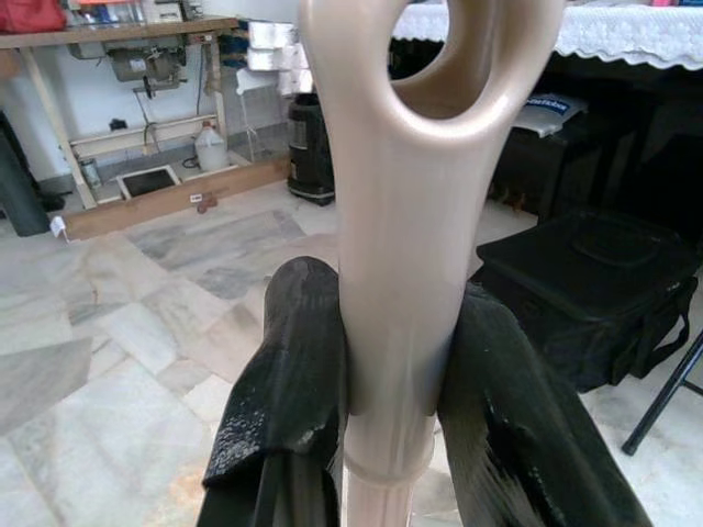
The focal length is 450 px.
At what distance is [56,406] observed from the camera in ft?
3.330

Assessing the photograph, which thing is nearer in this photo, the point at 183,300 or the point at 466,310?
the point at 466,310

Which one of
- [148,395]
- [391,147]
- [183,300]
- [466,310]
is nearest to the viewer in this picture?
[391,147]

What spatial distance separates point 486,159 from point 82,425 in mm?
1159

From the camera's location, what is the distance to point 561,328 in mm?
931

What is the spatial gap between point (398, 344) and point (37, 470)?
1.119 m

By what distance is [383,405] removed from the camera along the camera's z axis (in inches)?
3.22

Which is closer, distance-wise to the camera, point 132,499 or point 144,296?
point 132,499

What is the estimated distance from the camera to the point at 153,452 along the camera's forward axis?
0.915 metres

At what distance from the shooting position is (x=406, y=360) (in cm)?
7.4

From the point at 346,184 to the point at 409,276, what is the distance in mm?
16

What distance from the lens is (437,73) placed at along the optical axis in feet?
0.228

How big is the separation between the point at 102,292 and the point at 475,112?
1.538 meters

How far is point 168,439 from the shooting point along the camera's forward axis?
3.071 feet

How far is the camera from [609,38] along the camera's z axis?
1043 mm

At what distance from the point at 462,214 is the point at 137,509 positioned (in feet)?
3.231

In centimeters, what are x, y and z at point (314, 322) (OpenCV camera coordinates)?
(-0.7, 1.0, 7.7)

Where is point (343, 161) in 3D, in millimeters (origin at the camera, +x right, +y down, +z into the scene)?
(-2, -14, 61)

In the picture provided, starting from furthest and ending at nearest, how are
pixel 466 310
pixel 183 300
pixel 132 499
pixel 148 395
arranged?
pixel 183 300 > pixel 148 395 > pixel 132 499 > pixel 466 310

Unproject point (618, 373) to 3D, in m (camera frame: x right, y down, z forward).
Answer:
(0.578, 0.241, 0.973)

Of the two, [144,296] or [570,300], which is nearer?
[570,300]

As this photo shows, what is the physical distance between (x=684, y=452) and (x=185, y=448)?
99.7cm

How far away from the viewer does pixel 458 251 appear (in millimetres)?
66
